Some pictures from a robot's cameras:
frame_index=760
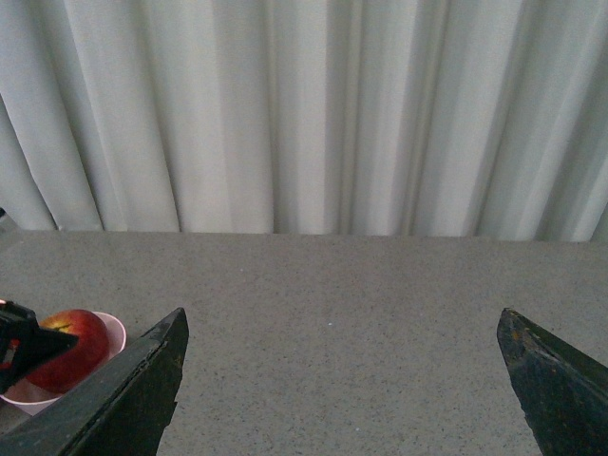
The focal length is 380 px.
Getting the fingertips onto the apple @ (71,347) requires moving 23 centimeters to the left, 21 centimeters down and 18 centimeters forward.
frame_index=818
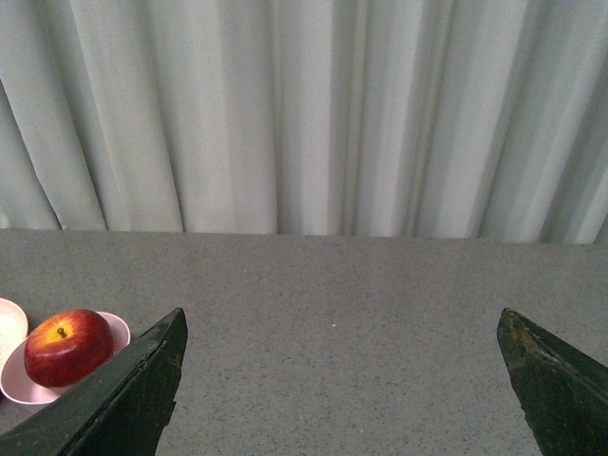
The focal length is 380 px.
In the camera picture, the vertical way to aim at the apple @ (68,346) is down.
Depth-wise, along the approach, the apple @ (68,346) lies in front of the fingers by 19 centimeters.
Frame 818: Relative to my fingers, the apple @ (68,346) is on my left.
